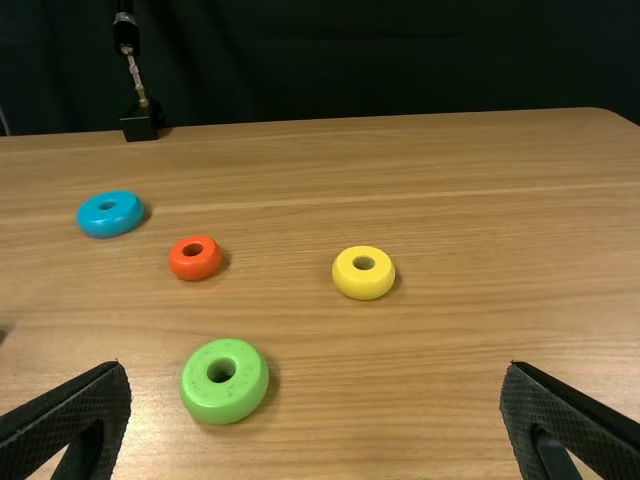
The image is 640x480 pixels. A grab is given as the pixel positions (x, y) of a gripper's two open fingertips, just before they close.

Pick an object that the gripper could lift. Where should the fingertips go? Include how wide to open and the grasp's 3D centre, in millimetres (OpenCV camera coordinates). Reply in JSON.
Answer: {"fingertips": [[167, 413], [283, 364]], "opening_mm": 75, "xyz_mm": [-53, 91, 241]}

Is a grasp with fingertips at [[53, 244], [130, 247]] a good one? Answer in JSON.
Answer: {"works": false, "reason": "misses"}

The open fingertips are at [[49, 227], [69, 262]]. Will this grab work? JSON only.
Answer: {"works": false, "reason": "misses"}

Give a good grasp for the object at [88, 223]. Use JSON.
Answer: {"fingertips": [[70, 233], [153, 205]]}

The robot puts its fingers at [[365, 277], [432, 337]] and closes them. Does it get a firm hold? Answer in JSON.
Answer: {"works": false, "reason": "finger_hits_object"}

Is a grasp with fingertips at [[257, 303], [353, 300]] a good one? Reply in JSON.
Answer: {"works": false, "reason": "finger_hits_object"}

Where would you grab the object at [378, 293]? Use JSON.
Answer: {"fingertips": [[319, 276], [406, 282]]}

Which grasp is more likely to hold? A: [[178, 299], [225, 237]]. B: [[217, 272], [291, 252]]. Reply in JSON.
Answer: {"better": "A", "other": "finger_hits_object"}

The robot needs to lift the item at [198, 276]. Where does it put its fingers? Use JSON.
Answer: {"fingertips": [[159, 276], [234, 253]]}

